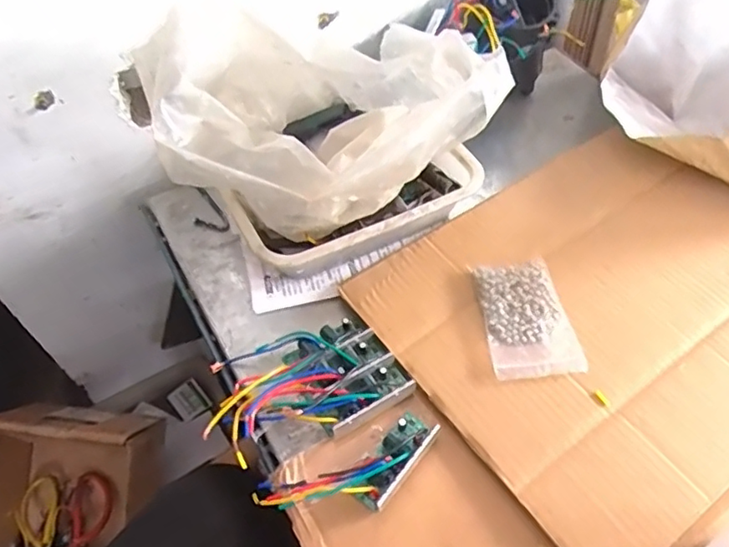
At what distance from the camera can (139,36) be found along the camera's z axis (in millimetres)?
496

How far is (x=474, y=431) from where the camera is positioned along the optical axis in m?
0.489

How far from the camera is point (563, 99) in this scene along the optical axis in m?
0.791

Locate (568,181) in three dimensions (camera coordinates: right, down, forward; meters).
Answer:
(0.214, -0.096, 0.625)

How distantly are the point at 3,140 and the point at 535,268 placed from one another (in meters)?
0.525

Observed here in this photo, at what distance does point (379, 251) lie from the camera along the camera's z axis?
61.3cm

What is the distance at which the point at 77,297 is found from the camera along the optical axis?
74.9 centimetres

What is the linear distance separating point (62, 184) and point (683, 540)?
2.158 ft

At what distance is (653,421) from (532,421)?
0.102 metres

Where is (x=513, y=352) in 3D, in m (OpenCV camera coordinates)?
(0.131, 0.070, 0.523)

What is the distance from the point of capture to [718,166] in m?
0.610

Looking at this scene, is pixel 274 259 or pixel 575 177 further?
pixel 575 177

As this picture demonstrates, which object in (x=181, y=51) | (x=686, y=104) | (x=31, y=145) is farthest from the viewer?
(x=686, y=104)

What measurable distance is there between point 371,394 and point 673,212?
0.369m

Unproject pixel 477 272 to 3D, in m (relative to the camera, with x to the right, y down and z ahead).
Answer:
(0.109, -0.001, 0.572)

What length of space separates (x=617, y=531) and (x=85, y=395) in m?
0.759

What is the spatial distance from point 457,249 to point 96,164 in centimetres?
38.8

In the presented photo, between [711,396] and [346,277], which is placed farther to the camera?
[346,277]

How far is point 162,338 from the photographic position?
34.42 inches

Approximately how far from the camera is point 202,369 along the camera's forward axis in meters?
0.993

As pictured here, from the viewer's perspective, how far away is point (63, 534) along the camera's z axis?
80.6 cm

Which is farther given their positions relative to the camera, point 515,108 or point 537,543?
point 515,108

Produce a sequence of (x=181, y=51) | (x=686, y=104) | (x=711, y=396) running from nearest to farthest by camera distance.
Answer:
(x=181, y=51) < (x=711, y=396) < (x=686, y=104)
